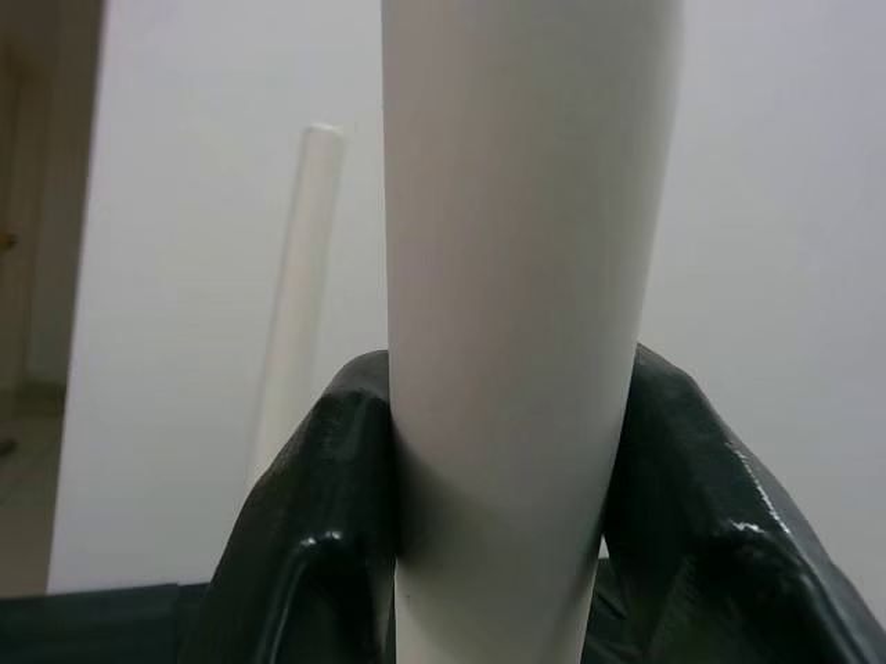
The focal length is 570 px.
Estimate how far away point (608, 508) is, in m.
0.08
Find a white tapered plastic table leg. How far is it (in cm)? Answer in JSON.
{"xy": [530, 107], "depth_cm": 5.5}
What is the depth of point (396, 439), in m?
0.07
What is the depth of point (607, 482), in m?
0.07
